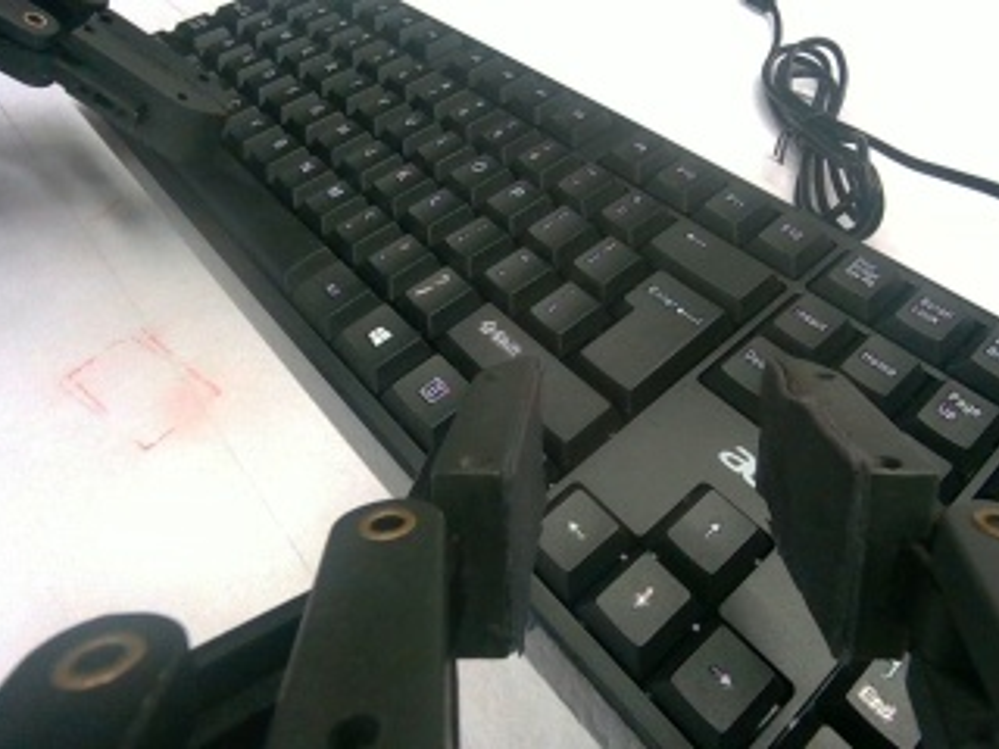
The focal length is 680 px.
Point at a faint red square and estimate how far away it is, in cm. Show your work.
Location: (135, 385)
Edge pixels: (109, 427), (171, 353)
Apparent span = sqrt((171 - 109)^2 + (427 - 353)^2) = 97 px
Actual span ≈ 2.6 cm
Depth = focal length * actual span / apparent span = 680 * 2.6 / 97 = 18.2 cm
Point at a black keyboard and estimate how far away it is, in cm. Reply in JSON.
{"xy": [457, 226], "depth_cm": 19.5}
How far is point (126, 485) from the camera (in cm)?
16.8
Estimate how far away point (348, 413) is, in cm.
17.1
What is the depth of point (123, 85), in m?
0.21
